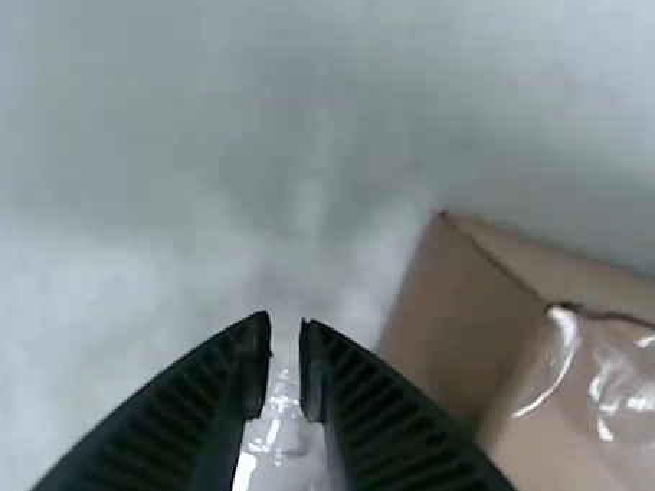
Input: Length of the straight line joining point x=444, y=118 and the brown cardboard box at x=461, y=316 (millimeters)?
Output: 48 millimeters
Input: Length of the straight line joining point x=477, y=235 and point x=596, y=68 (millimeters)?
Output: 51 millimeters
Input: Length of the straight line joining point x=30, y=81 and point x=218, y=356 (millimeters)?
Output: 72 millimeters
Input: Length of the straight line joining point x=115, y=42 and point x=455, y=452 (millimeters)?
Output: 106 millimeters
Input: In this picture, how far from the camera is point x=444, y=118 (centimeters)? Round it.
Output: 16 centimeters
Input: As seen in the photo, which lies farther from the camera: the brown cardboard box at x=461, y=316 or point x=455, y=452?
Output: The brown cardboard box at x=461, y=316
